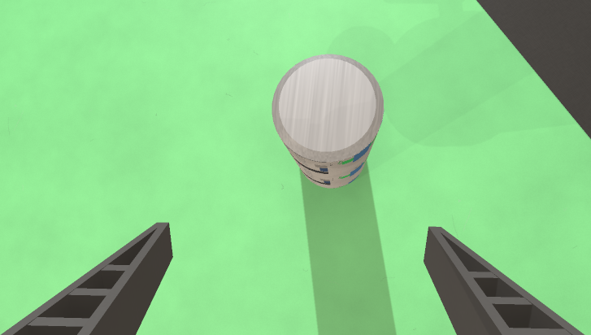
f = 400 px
**depth from camera for the spot at [77, 240]
Answer in a sentence.**
Looking through the camera, the spot at [77, 240] is about 33.0 cm away.

**Compared with the spot at [288, 49], is the can at pixel [328, 117] farther from the camera?**
No.

**Which one is less deep in the scene, the spot at [567, 43] or the spot at [490, 176]? Answer in a sentence.**
In the comparison between the spot at [567, 43] and the spot at [490, 176], the closer to the camera is the spot at [490, 176].

**For this image, determine the depth of the spot at [93, 193]. Answer in a sentence.**
The spot at [93, 193] appears at a camera distance of 33.4 cm.

**Tell me the distance between the camera and the spot at [171, 22]. Answer in a sentence.**
The depth of the spot at [171, 22] is 35.0 cm.

